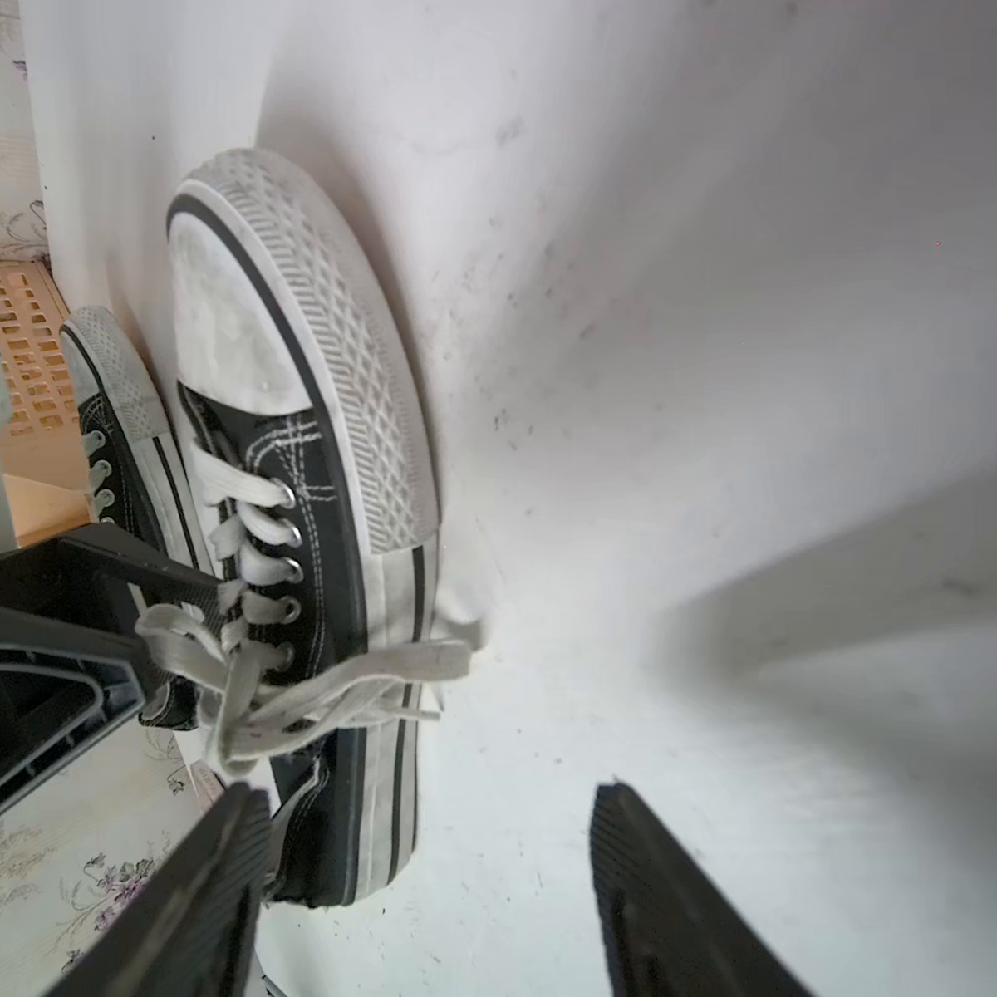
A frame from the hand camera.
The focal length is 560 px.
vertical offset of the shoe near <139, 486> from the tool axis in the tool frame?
Down by 2.2 in.
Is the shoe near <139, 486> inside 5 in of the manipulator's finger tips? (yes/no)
No.
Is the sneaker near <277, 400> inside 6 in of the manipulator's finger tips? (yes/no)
Yes.
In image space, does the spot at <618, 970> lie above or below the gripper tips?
Below.
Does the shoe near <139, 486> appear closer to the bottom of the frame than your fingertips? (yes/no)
No.
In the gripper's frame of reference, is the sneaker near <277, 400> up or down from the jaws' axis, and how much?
Up by 1.8 in.
